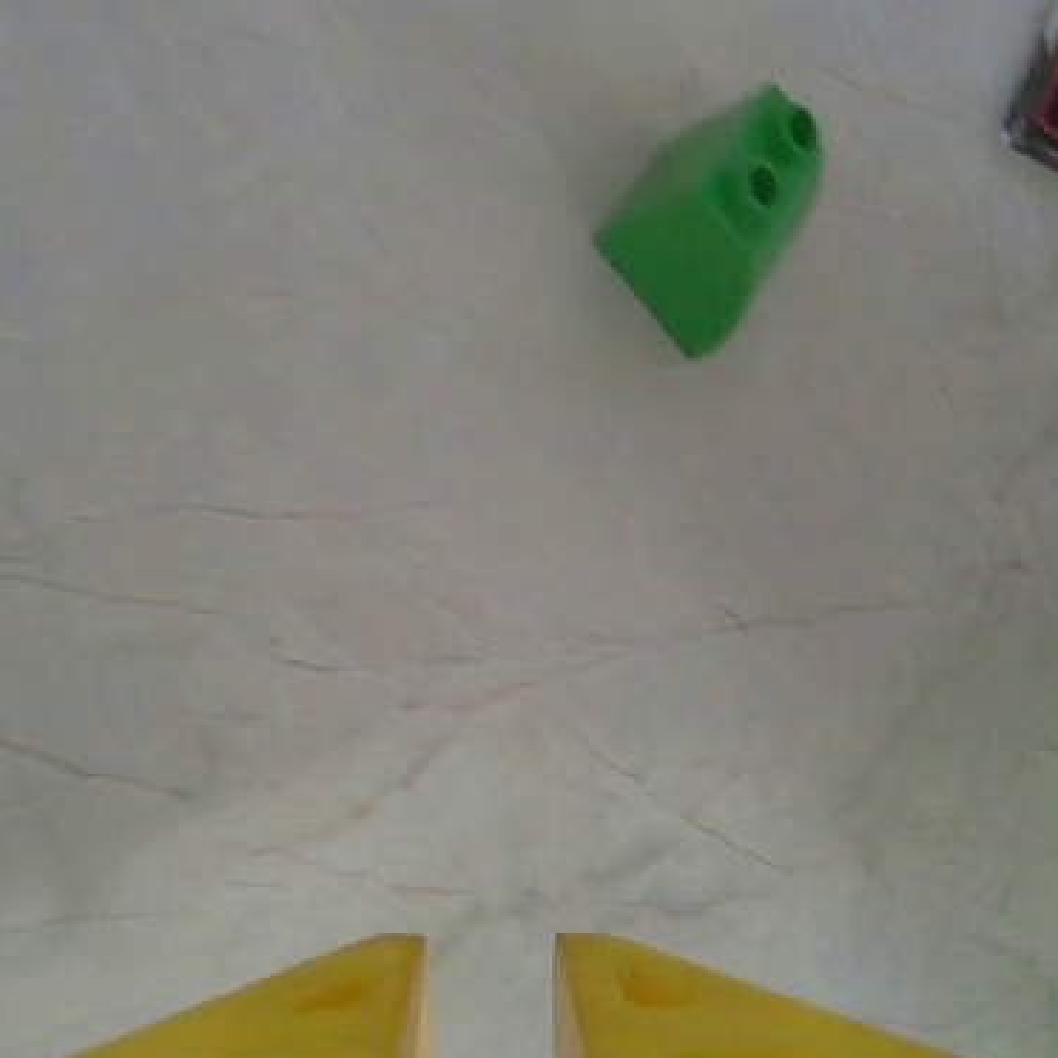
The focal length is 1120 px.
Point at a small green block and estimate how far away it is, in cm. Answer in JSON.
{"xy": [703, 226], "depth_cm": 19.1}
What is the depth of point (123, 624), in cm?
15.8
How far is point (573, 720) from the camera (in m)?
0.199
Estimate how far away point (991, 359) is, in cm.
27.6
